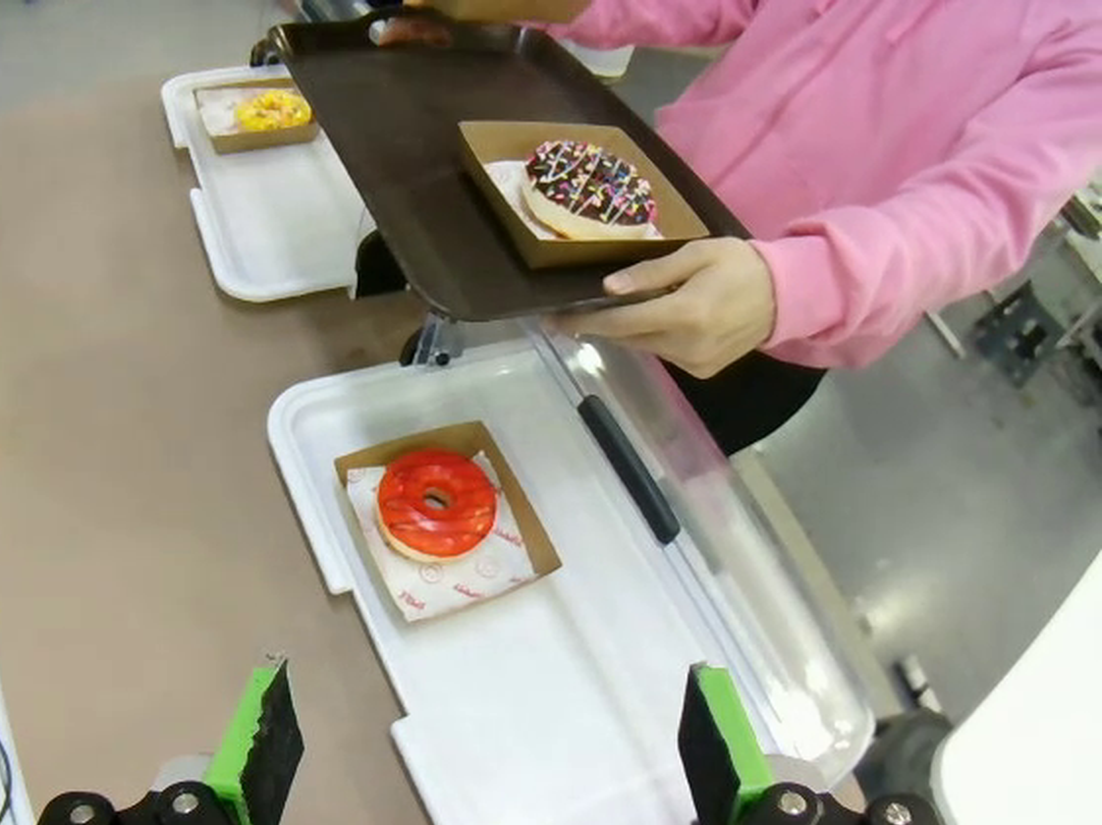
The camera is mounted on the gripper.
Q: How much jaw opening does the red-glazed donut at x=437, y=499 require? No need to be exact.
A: Maybe 9 cm.
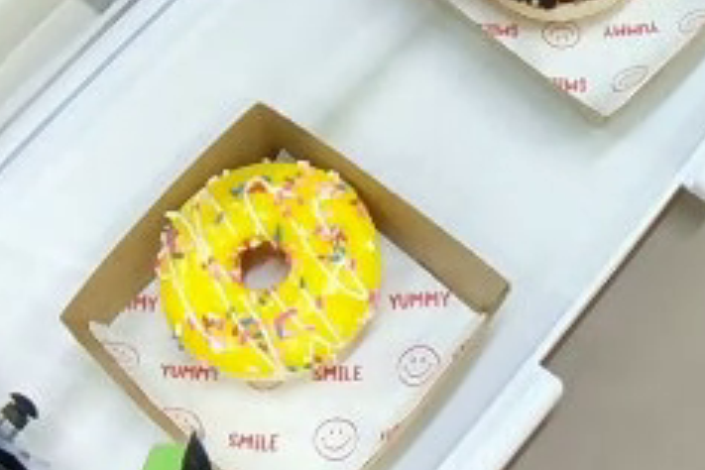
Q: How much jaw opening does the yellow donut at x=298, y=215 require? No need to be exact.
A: Maybe 9 cm.
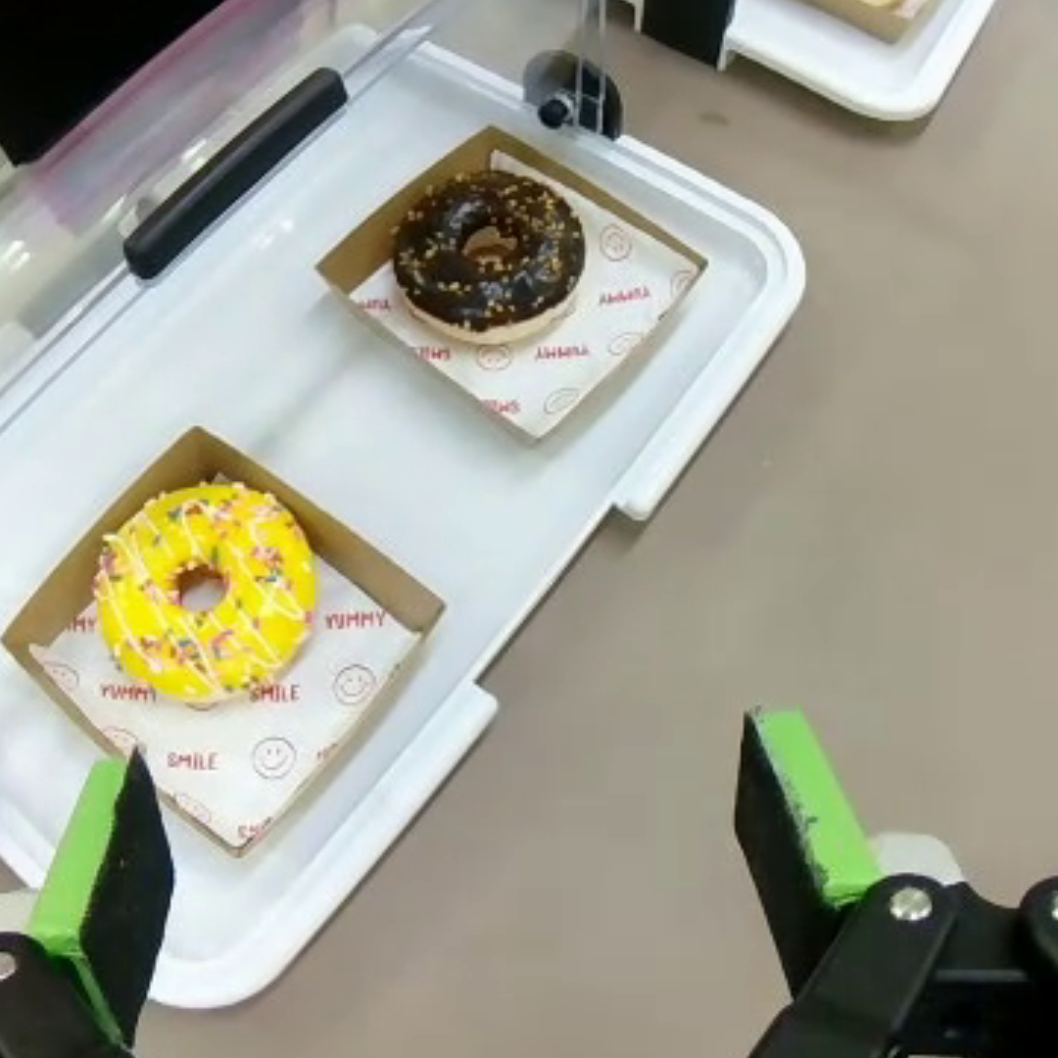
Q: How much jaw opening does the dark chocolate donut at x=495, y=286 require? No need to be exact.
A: Maybe 9 cm.
